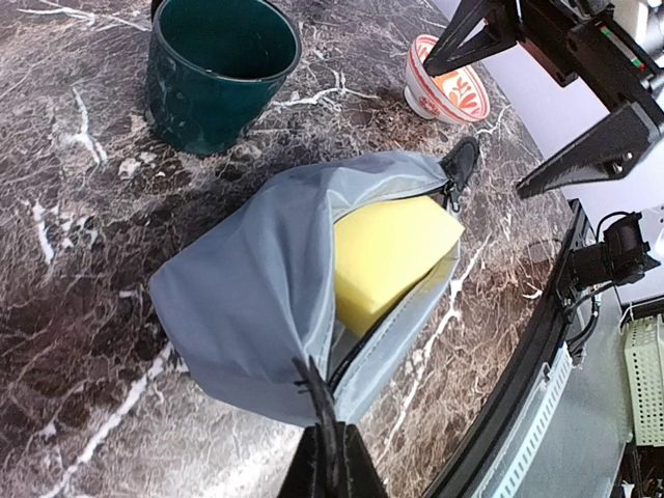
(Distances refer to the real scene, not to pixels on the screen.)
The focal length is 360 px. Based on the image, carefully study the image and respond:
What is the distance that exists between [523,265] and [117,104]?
45.6 cm

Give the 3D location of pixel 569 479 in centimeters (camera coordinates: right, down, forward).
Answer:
(34.9, 32.5, 34.7)

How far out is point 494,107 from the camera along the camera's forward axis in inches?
19.57

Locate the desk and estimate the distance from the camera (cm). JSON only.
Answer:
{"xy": [61, 342], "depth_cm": 15.7}

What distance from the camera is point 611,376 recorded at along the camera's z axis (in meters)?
0.491

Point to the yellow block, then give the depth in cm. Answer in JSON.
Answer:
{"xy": [389, 254], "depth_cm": 16.5}

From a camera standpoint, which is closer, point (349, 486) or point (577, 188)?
point (349, 486)

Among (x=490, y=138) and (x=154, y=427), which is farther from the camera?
(x=490, y=138)

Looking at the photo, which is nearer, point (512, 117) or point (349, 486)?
point (349, 486)

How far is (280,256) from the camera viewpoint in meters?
0.129

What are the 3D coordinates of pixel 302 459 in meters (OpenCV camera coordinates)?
(-0.005, 0.048, 0.073)

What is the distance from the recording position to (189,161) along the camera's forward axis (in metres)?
0.227

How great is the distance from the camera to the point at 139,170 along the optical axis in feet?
0.681

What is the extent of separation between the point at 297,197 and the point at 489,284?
279mm

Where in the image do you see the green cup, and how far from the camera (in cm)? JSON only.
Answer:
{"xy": [208, 93], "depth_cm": 16.8}

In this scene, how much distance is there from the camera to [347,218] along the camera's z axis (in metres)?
0.165

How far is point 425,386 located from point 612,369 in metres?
0.536

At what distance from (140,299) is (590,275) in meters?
0.558

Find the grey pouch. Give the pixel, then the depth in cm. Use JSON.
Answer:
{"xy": [249, 300], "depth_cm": 12.2}

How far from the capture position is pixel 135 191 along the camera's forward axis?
0.203 meters

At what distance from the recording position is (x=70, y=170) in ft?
0.601
